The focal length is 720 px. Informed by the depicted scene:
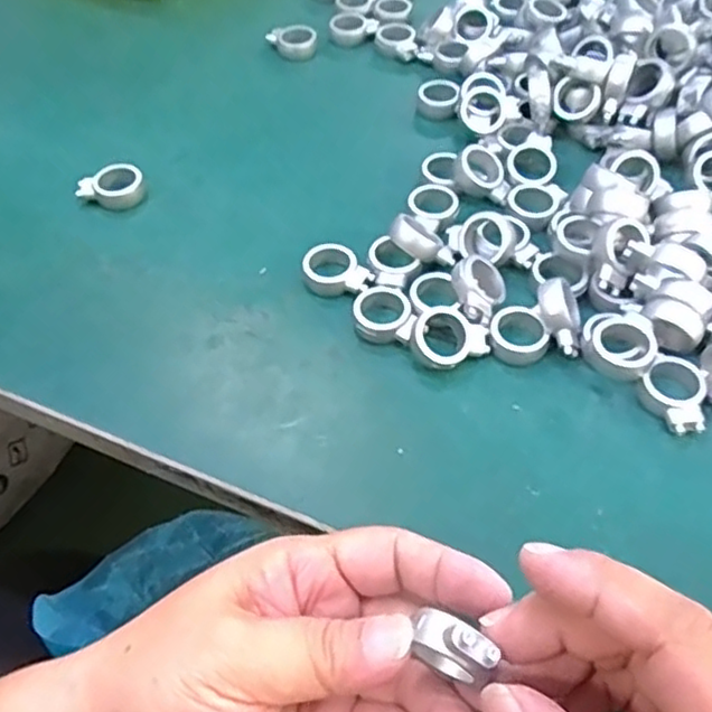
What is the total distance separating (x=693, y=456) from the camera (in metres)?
0.279

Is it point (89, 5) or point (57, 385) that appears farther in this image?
point (89, 5)

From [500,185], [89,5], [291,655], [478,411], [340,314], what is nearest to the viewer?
[291,655]

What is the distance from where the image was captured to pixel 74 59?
0.468 metres

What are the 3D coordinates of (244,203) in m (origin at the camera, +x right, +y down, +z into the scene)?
(-0.059, -0.081, 0.380)

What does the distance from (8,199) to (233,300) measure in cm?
14.4

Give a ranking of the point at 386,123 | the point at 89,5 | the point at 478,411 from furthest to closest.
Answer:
1. the point at 89,5
2. the point at 386,123
3. the point at 478,411

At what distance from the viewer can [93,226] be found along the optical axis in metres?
0.367

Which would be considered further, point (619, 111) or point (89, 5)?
point (89, 5)

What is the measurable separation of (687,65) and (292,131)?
21.9cm

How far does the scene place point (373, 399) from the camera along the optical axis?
0.990 feet

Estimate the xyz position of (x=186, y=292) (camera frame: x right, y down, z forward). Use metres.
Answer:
(-0.080, -0.030, 0.337)

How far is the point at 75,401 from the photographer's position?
303 mm

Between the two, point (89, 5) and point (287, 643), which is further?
point (89, 5)

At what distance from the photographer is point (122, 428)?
29.6cm

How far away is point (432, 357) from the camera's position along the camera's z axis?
298 mm

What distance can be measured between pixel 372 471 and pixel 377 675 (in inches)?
3.52

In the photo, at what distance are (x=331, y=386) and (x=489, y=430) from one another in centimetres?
6.9

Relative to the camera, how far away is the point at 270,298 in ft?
1.105

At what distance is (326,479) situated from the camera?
27.7 centimetres

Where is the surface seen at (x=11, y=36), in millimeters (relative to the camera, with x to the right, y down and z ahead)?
(-236, -219, 491)

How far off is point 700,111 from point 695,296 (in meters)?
0.126

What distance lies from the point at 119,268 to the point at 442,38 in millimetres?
254
